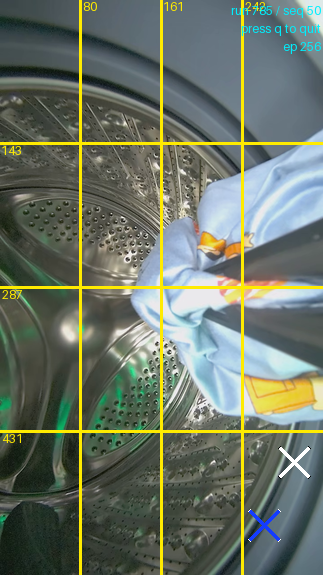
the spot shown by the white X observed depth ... 17 cm
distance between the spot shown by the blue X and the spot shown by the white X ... 5 cm
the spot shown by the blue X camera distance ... 15 cm
